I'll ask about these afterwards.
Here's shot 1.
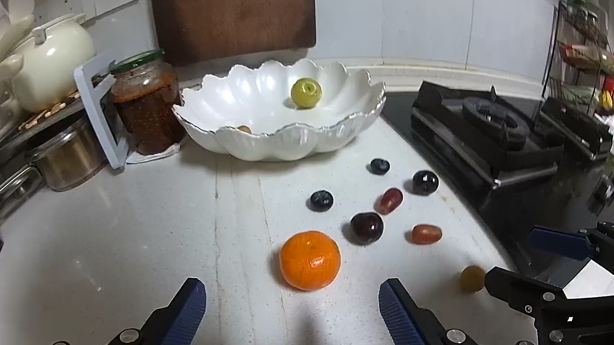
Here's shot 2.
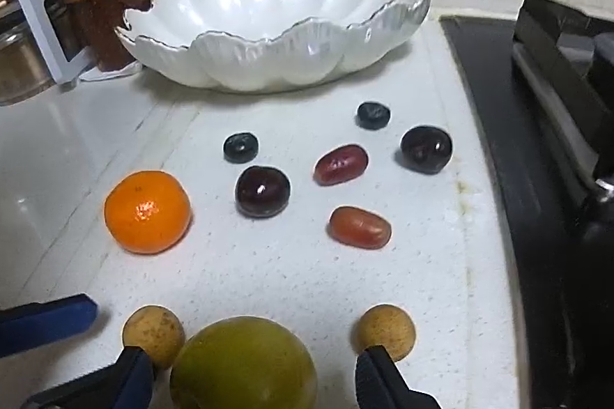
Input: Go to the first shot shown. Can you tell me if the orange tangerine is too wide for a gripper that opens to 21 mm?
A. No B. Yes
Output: B
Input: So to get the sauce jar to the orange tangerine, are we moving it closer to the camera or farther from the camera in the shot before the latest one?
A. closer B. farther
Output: A
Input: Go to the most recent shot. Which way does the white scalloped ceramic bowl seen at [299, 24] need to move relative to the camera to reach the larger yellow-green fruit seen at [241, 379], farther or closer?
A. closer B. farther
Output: A
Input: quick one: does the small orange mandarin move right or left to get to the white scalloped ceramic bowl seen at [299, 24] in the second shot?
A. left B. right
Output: B
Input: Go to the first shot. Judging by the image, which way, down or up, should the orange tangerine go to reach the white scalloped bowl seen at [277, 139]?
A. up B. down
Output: A
